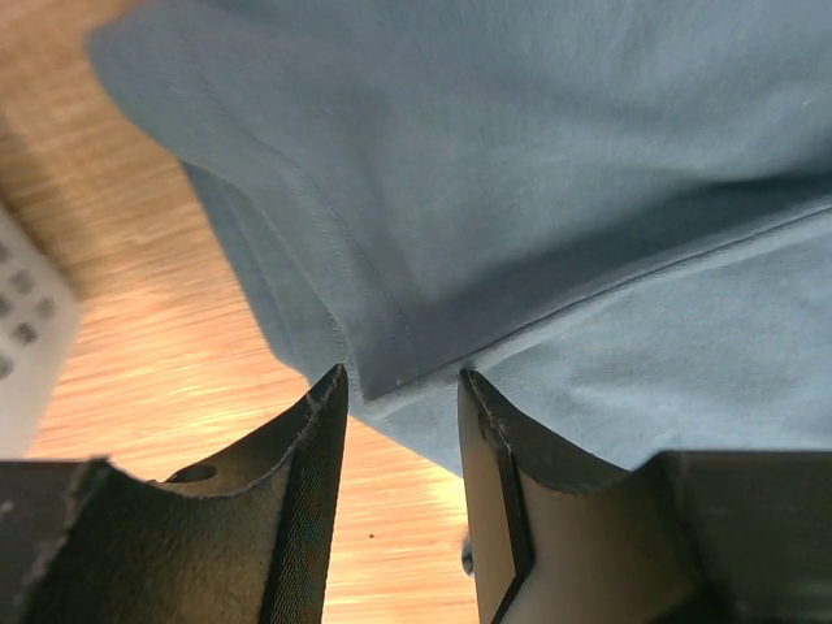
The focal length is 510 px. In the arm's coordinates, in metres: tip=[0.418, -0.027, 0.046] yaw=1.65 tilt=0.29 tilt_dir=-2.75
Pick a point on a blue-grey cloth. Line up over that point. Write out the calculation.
Blue-grey cloth: pixel (564, 198)
Spot straight below the gripper: (413, 325)
Error right in the image ≈ 0.042 m
Error up in the image ≈ 0.046 m
Image right, in the arm's axes = (cos(yaw), sin(yaw)) = (cos(1.65), sin(1.65)) = (-0.079, 0.997)
Image up, in the arm's axes = (-sin(yaw), cos(yaw)) = (-0.997, -0.079)
Move = error right * image right + error up * image up = 0.042 * (-0.079, 0.997) + 0.046 * (-0.997, -0.079) = (-0.049, 0.038) m
New position = tip + move = (0.418, -0.027) + (-0.049, 0.038) = (0.369, 0.011) m
Length of the move = sqrt((-0.049)^2 + 0.038^2) = 0.062 m
Lined up already (within 0.02 m)? 0.062 >= 0.02, so no
